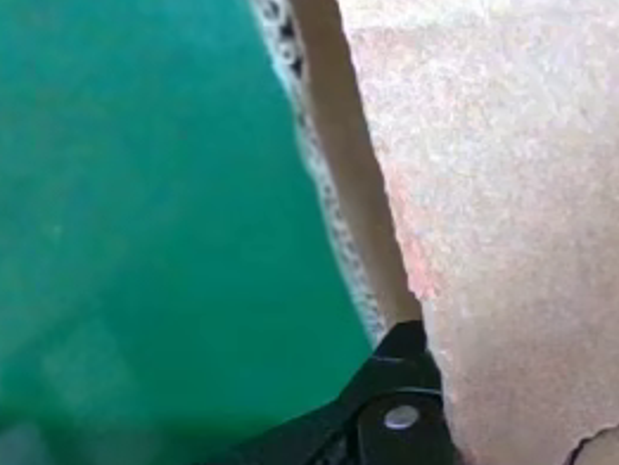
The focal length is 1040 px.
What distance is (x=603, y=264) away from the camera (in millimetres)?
109

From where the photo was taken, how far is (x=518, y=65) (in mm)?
103

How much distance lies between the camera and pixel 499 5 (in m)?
0.101

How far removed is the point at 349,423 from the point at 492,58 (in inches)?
2.08

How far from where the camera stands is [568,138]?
0.104 meters

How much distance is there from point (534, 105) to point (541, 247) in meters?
0.016

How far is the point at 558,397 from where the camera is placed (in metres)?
0.117

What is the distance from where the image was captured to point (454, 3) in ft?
0.336

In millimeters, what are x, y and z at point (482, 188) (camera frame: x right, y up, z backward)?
(18, 5, -110)

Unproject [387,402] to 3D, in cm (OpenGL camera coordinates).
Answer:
(1.0, -2.1, -13.2)

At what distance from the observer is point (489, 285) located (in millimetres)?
114

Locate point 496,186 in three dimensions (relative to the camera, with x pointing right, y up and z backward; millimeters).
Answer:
(20, 5, -109)

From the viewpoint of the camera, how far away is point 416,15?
0.104 metres

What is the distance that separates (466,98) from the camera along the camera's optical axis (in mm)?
106
